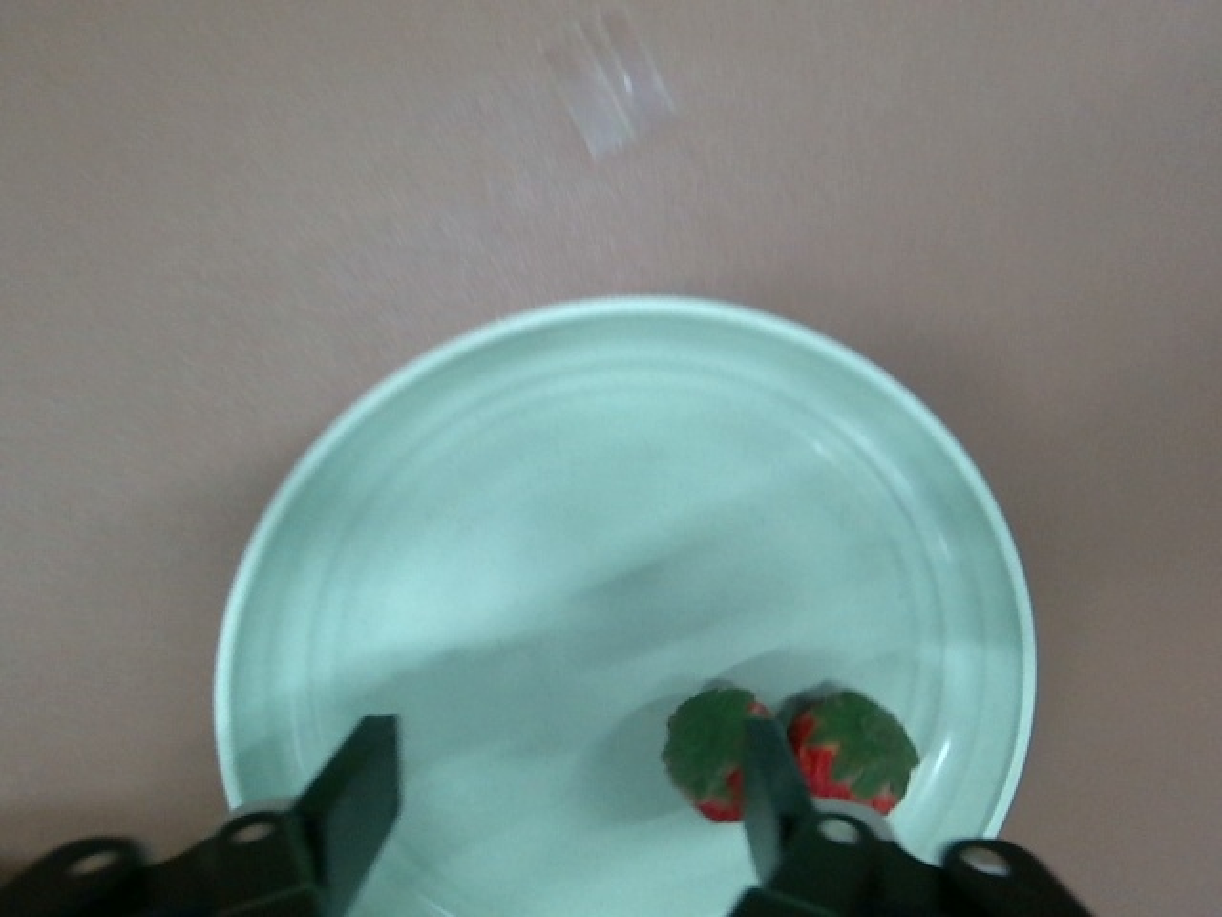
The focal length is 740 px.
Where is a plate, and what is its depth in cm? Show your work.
Location: (571, 499)
Edges: (226, 607), (1030, 607)
Size in pixels = 1030 − 226 = 804 px
True size ≈ 19.1 cm
Depth = focal length × true size / size in pixels = 740 × 19.1 / 804 = 17.6 cm
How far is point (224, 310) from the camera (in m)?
0.180
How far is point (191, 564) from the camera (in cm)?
18.9
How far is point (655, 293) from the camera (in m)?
0.188
